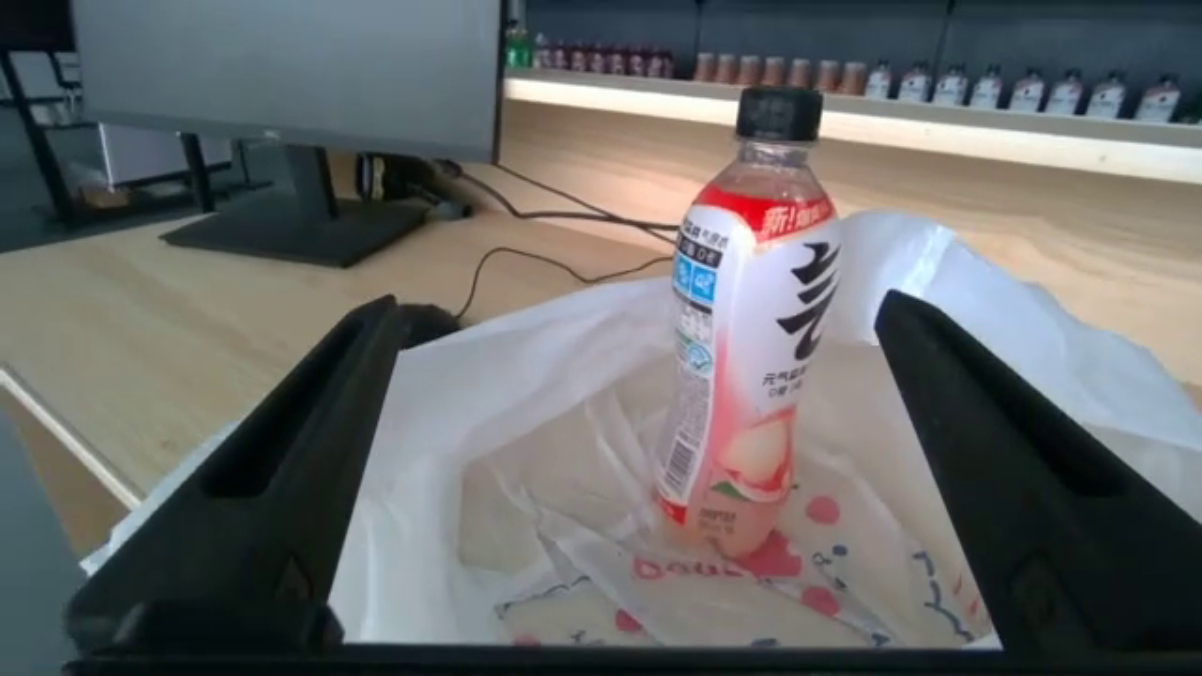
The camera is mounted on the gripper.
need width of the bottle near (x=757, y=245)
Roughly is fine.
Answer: About 2 in.
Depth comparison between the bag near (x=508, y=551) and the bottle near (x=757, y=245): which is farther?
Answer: The bag.
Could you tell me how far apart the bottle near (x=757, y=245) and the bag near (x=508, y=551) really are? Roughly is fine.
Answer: About 7 in.
